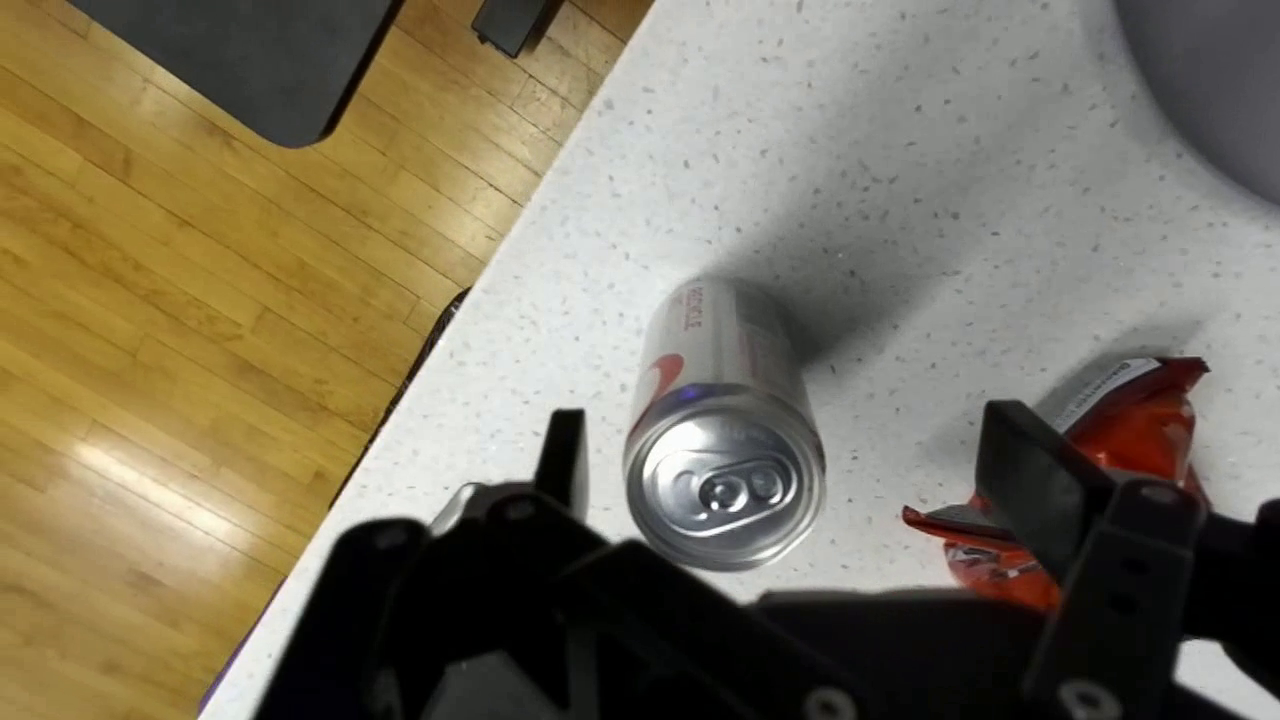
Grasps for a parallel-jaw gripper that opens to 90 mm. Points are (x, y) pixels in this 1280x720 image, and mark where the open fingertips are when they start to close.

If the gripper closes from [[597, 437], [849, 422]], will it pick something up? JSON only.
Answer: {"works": true}

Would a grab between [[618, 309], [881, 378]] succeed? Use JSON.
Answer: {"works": false, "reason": "slips"}

